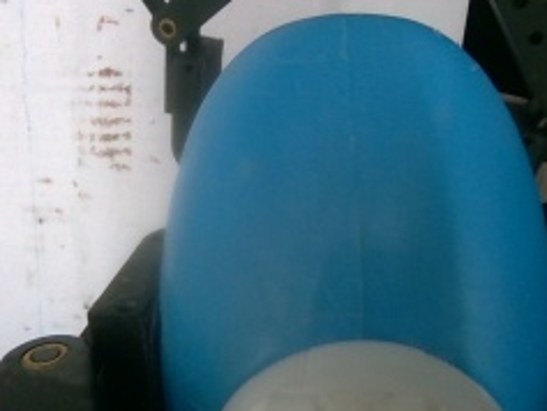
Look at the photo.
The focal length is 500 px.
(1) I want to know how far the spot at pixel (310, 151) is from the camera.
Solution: 7.3 cm
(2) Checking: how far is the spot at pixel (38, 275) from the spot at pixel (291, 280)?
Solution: 38.2 cm
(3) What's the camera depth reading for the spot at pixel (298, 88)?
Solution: 7.7 cm
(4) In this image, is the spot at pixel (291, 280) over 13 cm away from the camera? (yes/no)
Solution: No
